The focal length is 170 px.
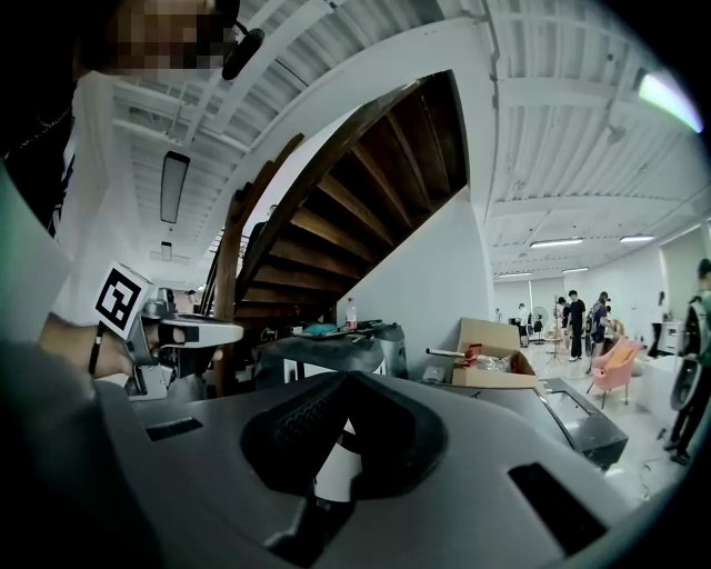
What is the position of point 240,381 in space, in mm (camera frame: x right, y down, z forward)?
(-1043, 871, 1227)

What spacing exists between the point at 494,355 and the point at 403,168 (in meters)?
1.745

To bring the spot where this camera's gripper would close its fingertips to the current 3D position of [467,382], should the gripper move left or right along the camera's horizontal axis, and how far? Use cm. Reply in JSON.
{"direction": "right", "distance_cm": 63.1}

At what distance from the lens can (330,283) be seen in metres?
1.939

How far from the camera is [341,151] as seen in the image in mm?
740

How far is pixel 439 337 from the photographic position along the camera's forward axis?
1.607m

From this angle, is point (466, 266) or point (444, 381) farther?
point (466, 266)

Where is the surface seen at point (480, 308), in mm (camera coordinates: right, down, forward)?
(1265, 224, 1451)

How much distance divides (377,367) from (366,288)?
1.339m

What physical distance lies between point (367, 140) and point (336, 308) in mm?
1926

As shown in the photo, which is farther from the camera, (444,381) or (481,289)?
(481,289)

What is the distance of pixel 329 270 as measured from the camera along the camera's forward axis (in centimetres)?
159.5

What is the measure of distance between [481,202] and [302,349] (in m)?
2.297

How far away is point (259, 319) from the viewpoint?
1686mm

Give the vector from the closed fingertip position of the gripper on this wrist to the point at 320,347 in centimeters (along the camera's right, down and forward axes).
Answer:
(-14.9, 22.4, 61.7)

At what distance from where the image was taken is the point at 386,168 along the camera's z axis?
3.590 ft

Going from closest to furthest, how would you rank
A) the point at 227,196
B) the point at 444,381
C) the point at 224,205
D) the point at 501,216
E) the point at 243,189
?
1. the point at 444,381
2. the point at 243,189
3. the point at 227,196
4. the point at 224,205
5. the point at 501,216

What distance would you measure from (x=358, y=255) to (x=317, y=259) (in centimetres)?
41.2

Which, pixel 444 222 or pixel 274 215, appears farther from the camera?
pixel 444 222

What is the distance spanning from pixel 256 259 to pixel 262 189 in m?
0.535

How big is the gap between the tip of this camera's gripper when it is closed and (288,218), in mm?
1013

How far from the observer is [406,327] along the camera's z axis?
1.784 m

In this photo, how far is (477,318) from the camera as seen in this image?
1.441 meters

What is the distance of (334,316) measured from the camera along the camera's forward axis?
7.586 feet

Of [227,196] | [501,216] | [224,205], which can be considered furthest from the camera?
[501,216]

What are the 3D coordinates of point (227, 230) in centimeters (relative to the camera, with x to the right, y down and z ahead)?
(-111.8, -48.7, 121.7)

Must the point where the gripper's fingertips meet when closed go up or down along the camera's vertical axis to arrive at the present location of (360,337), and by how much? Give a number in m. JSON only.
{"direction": "down", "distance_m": 0.213}
